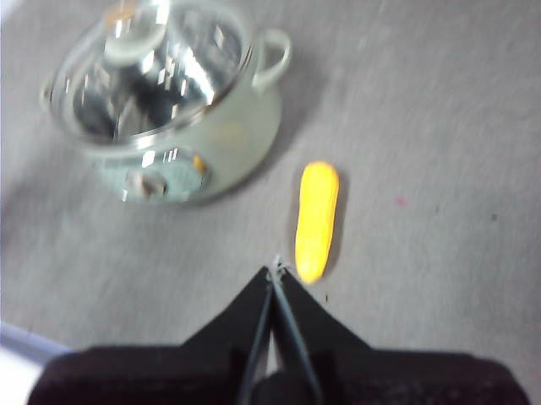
From the camera's view, is the claim 'the yellow corn cob is not left of the lid' mistaken?
no
From the camera's view, is the claim 'the yellow corn cob is not left of the lid' mistaken?
no
Swinging the camera left or right would put the pot @ column 164, row 94 closer to the centre of view. Which is it?
left
Suppose the picture is rotated 270 degrees counterclockwise. Is the pot @ column 164, row 94 then in the bottom or top half?
top
